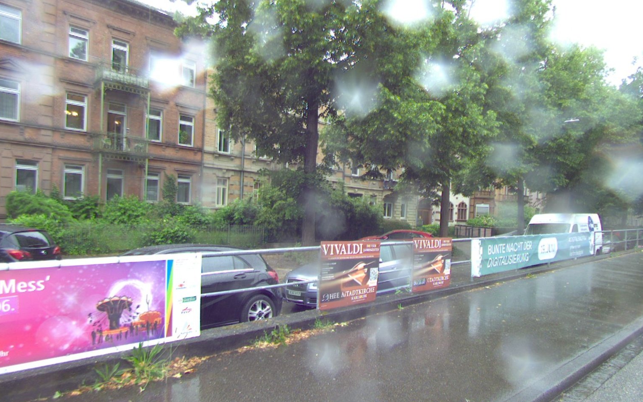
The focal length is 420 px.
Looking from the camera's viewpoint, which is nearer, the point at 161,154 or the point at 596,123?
the point at 161,154

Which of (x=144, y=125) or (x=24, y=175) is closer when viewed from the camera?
(x=24, y=175)

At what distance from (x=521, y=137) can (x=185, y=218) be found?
59.7 feet

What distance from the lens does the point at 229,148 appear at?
28.8m

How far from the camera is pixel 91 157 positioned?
22779mm

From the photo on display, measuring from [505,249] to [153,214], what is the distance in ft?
52.4

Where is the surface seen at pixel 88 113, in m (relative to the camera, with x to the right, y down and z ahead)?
(-12.68, -4.56, 22.74)

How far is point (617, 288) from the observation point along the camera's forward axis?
8073mm

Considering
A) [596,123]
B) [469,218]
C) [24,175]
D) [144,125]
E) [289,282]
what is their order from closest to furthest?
[289,282], [24,175], [144,125], [596,123], [469,218]

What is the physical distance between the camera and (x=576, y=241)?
469 inches

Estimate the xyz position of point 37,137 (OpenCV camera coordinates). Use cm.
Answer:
(-1436, -307, 2095)

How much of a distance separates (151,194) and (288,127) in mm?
13217

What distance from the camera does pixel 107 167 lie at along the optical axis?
23.5 m

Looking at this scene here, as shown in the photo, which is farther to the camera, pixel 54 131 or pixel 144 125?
pixel 144 125

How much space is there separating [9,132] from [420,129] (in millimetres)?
19834

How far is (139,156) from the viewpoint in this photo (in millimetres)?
23274

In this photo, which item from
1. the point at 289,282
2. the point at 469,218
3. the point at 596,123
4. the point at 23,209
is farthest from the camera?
the point at 469,218

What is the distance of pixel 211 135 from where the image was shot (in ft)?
91.2

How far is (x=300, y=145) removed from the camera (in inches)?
657

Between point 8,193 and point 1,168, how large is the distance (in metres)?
3.32

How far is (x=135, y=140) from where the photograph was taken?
24323mm

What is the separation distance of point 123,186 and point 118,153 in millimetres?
2415

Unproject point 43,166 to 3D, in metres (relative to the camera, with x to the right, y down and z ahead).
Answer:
(-14.18, -1.68, 21.14)
